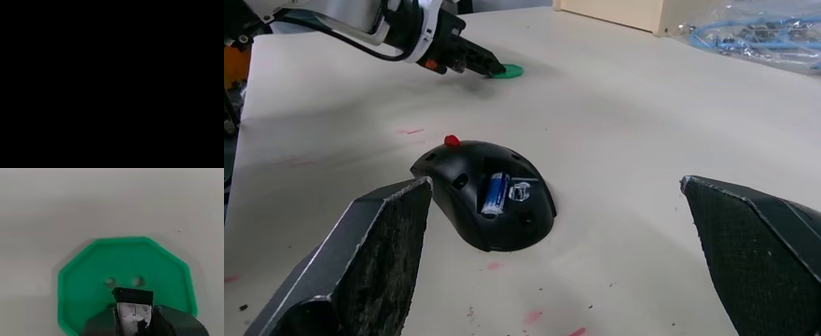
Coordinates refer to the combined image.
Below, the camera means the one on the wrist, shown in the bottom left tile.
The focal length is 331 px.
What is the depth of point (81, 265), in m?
0.125
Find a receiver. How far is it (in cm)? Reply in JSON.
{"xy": [133, 316], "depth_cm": 10.0}
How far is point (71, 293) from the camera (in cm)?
12.0
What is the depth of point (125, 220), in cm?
13.9
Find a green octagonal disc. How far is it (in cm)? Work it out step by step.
Position in the image: (88, 286)
Opposite edges: (57, 296), (189, 268)
Span in pixels = sqrt((189 - 57)**2 + (296 - 268)**2) = 135 px
Physical span ~ 5.0 cm
Depth = focal length * physical span / span in pixels = 331 * 5.0 / 135 = 12.3 cm
